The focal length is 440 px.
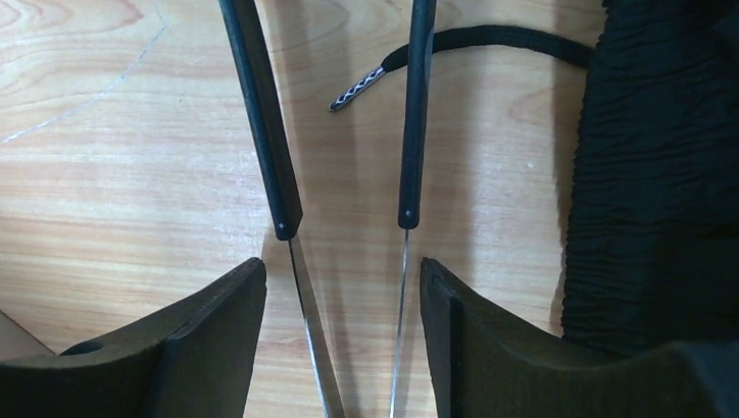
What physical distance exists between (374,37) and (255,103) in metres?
0.042

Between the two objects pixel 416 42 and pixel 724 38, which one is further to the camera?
pixel 416 42

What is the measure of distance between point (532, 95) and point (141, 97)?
12.1 centimetres

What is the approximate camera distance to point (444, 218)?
0.479 ft

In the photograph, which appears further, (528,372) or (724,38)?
(724,38)

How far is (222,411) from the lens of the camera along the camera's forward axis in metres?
0.101

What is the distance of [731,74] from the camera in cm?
10.7

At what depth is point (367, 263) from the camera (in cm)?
15.2

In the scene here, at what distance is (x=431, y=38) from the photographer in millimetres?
123

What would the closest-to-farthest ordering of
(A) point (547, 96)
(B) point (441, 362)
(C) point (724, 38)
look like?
(C) point (724, 38)
(B) point (441, 362)
(A) point (547, 96)

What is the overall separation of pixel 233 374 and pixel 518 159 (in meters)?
0.104

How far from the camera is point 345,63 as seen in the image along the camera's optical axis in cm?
13.2

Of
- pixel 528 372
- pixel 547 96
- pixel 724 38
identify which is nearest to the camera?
pixel 528 372

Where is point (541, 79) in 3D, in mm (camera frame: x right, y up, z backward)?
(51, 39, -131)

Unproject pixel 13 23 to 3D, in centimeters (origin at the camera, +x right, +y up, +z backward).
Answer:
(-10.9, 5.7, -13.1)

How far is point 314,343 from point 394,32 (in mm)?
111

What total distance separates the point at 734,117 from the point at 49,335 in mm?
235

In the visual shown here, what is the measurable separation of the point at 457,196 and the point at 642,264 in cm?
5.8

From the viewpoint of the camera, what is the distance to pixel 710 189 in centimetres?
11.9

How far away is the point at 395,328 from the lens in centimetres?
16.0

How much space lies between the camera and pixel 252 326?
129 mm

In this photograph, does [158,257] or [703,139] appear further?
[158,257]

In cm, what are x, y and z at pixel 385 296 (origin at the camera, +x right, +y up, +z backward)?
(0.6, -3.1, -15.6)
